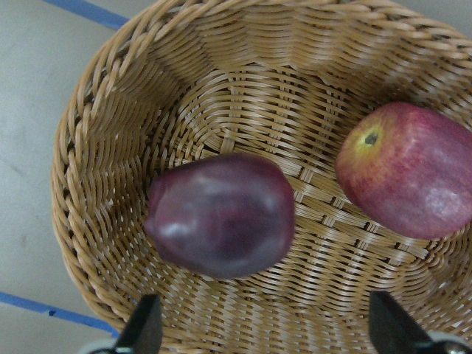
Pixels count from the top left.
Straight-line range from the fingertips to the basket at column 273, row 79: 0.142 meters.
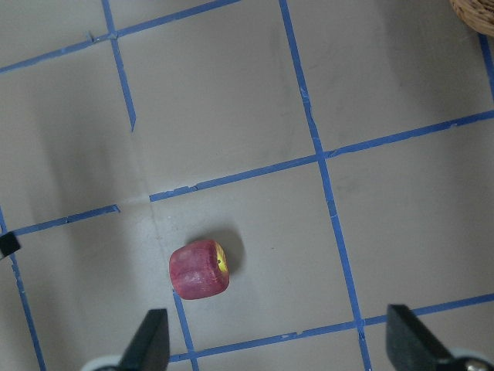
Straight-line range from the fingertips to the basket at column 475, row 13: 0.415 meters.
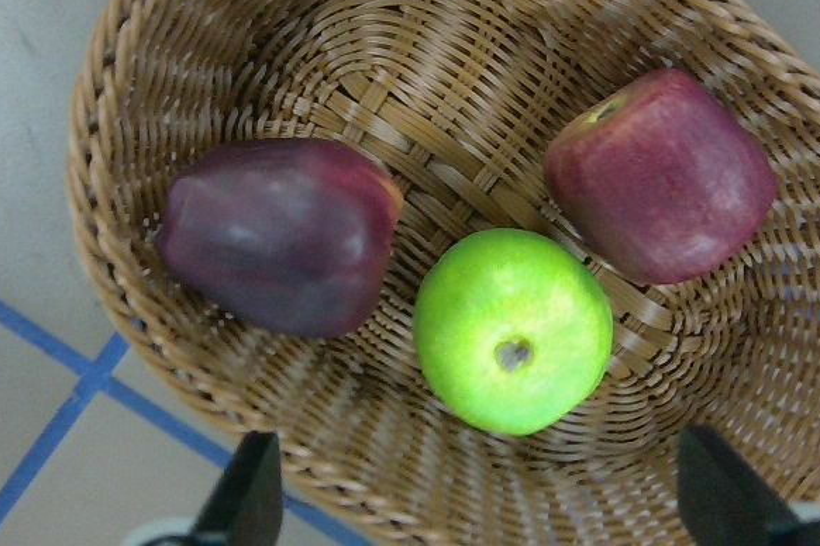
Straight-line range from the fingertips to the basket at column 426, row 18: 0.183 meters.
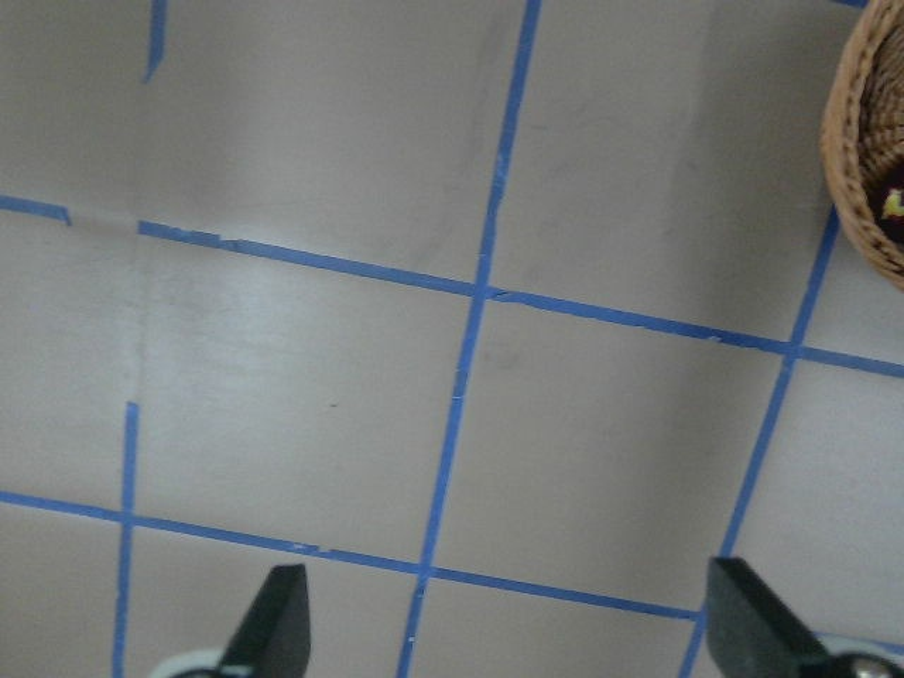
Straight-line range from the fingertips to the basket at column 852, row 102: 0.359 meters.
